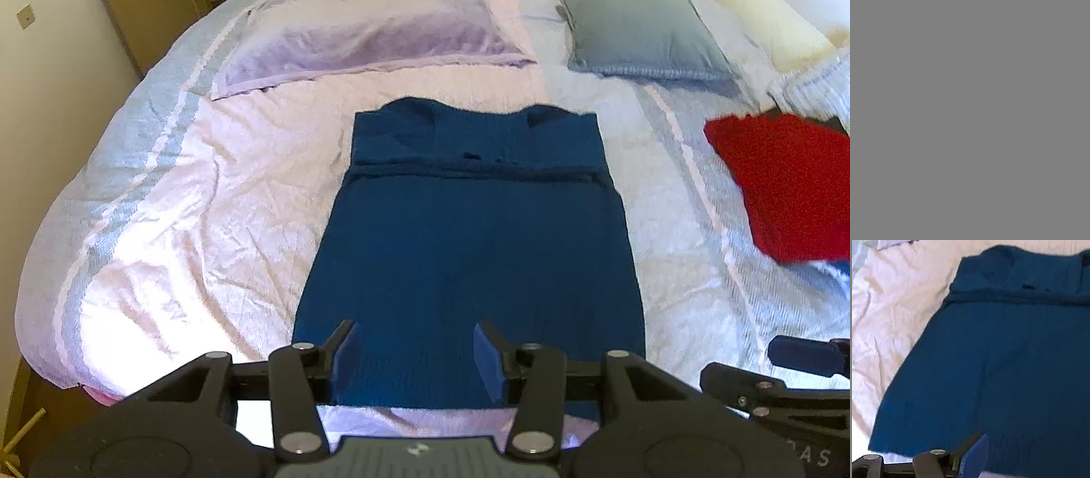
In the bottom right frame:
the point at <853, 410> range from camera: 58.7 cm
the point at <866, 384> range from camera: 61.8 cm
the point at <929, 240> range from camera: 95.1 cm
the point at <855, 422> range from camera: 56.9 cm
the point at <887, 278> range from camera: 89.5 cm
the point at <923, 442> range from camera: 49.8 cm
